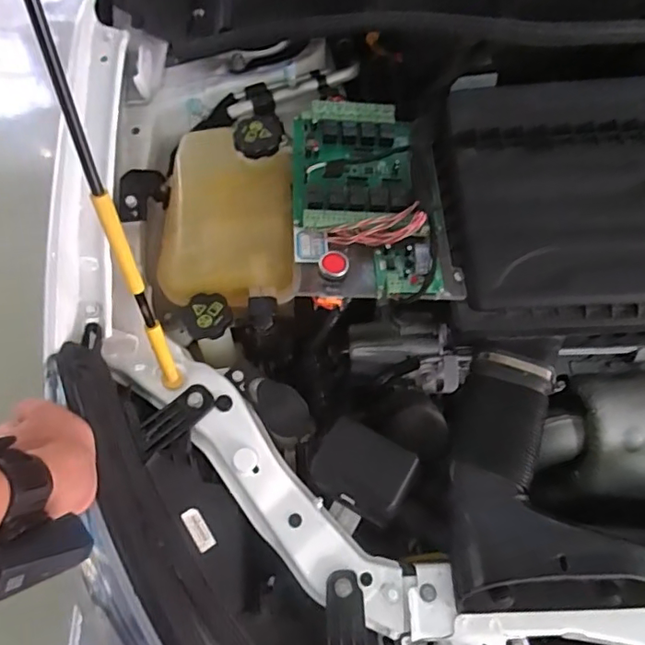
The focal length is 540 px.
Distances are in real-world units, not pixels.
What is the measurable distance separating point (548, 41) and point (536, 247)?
0.817 feet

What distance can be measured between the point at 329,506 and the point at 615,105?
49.9 cm

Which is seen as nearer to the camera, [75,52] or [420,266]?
[420,266]

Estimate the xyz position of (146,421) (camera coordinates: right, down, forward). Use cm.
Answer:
(-17.3, 9.7, 53.0)

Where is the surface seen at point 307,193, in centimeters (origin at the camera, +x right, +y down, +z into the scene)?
(-1.6, -13.4, 56.2)

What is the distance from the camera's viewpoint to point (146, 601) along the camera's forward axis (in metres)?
0.463

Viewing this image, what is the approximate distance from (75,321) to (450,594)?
448 millimetres

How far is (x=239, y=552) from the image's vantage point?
1.686ft

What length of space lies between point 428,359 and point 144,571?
36.4 cm

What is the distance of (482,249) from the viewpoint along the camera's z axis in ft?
1.738

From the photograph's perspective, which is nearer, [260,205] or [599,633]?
[599,633]

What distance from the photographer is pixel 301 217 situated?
0.546 metres

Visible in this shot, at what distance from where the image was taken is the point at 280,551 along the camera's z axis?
1.658ft

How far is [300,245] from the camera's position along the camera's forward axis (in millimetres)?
545

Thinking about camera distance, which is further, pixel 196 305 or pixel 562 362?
pixel 562 362

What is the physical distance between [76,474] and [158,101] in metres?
0.484

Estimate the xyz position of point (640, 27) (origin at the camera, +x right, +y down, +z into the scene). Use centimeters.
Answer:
(34.0, -31.5, 57.5)

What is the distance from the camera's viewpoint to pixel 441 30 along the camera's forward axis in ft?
2.035

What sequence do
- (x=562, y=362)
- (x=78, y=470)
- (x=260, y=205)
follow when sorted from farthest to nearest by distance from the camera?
(x=562, y=362)
(x=260, y=205)
(x=78, y=470)

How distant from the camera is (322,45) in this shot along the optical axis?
736mm

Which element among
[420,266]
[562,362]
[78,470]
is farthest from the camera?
[562,362]

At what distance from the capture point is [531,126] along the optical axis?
1.820 ft

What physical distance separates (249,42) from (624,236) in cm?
48.6
